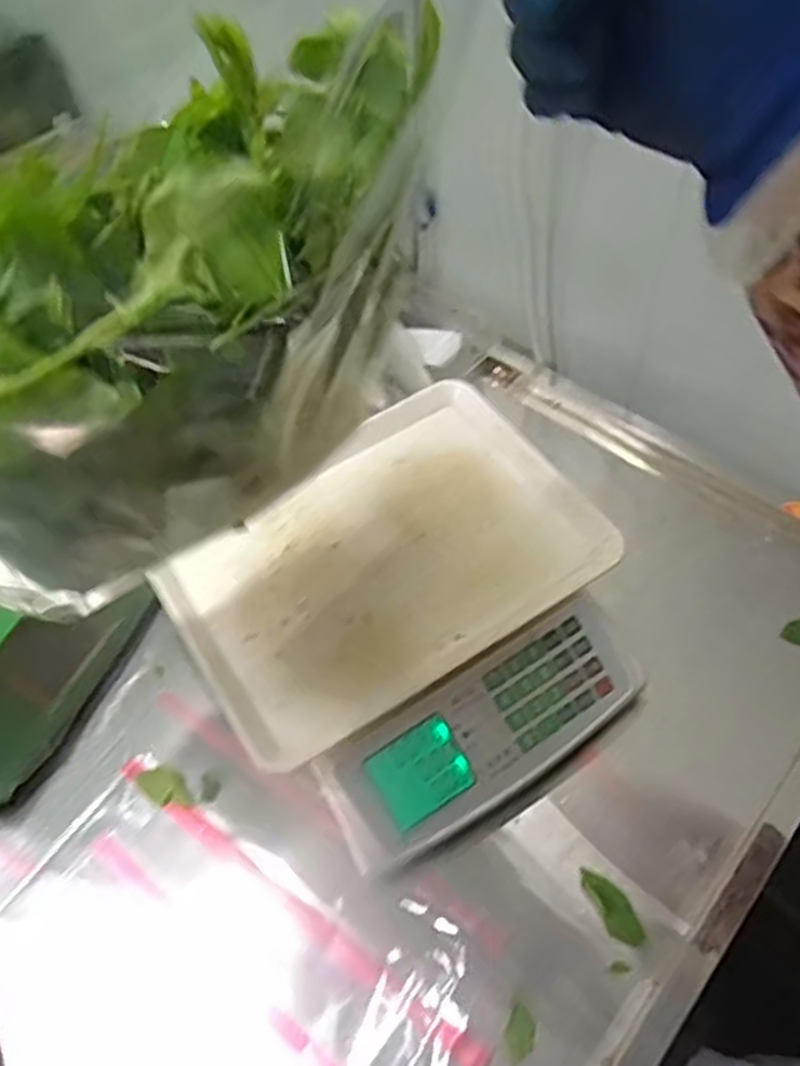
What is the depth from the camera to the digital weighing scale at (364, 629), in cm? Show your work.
Opposite edges: (251, 761), (603, 513)
Physical span across the line of sight ≈ 30.9 cm
Span in the image = sqrt((603 - 251)^2 + (761 - 513)^2) = 431 px
Focal length ≈ 810 px
Distance = focal length * physical span / span in the image = 810 * 30.9 / 431 = 58.1 cm
